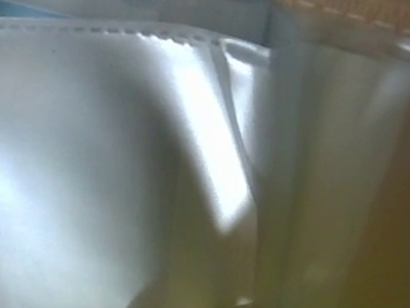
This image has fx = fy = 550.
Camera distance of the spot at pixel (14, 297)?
Maybe 11.1 cm.
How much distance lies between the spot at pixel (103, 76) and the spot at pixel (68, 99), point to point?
Roughly 0.8 cm in a straight line.
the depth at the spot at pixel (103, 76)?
That's 7.4 cm.
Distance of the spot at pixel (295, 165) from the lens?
6.8 cm or so.
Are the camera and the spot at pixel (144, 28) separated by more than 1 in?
yep
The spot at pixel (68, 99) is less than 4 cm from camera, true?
nope
